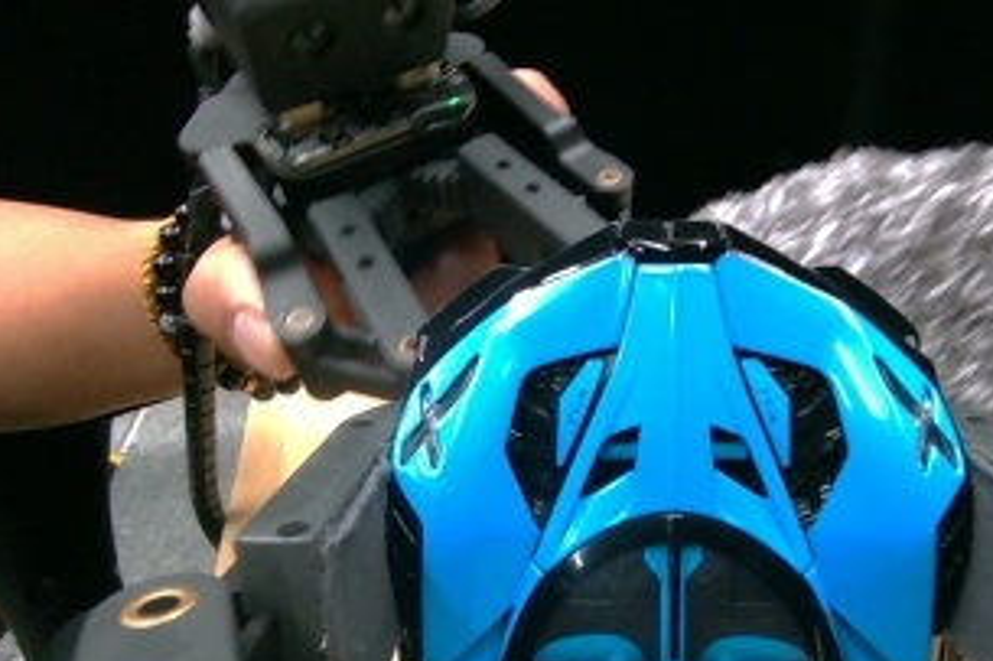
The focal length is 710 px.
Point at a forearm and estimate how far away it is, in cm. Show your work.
Location: (40, 350)
Endpoints: (45, 210), (45, 424)
Size in the image = 424 - 210 = 214 px
Actual size ≈ 8.5 cm
Distance = focal length * actual size / size in the image = 710 * 8.5 / 214 = 28.2 cm
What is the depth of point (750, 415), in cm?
7.3
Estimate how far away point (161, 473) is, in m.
1.319
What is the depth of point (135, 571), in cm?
113.1
